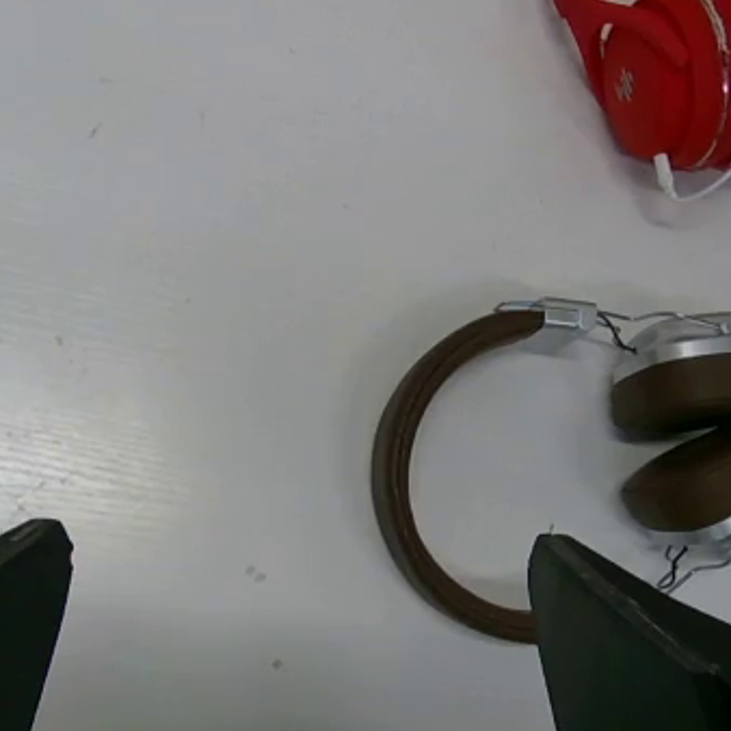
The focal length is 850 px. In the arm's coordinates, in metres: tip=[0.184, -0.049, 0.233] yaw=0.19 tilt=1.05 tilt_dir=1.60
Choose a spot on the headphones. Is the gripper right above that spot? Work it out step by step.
Headphones: at (710, 72)
Going straight down, the gripper lands at: (174, 561)
Offset right in the image ~ 0.228 m
Offset up in the image ~ 0.222 m
Image right, in the arm's axes = (cos(yaw), sin(yaw)) = (cos(0.19), sin(0.19)) = (0.982, 0.189)
Image up, in the arm's axes = (-sin(yaw), cos(yaw)) = (-0.189, 0.982)
Move = offset right * image right + offset up * image up = 0.228 * (0.982, 0.189) + 0.222 * (-0.189, 0.982) = (0.182, 0.261) m
Goal = tip + move = (0.184, -0.049) + (0.182, 0.261) = (0.366, 0.212) m
Length of the move = sqrt(0.182**2 + 0.261**2) = 0.318 m
Lined up (within 0.02 m)? 0.318 >= 0.02, so no
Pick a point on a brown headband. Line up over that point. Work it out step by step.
Brown headband: at (494, 331)
Going straight down, the gripper lands at: (174, 561)
Offset right in the image ~ 0.136 m
Offset up in the image ~ 0.103 m
Image right, in the arm's axes = (cos(yaw), sin(yaw)) = (cos(0.19), sin(0.19)) = (0.982, 0.189)
Image up, in the arm's axes = (-sin(yaw), cos(yaw)) = (-0.189, 0.982)
Move = offset right * image right + offset up * image up = 0.136 * (0.982, 0.189) + 0.103 * (-0.189, 0.982) = (0.114, 0.127) m
Goal = tip + move = (0.184, -0.049) + (0.114, 0.127) = (0.298, 0.078) m
Length of the move = sqrt(0.114**2 + 0.127**2) = 0.171 m
Lined up already (within 0.02 m)? 0.171 >= 0.02, so no
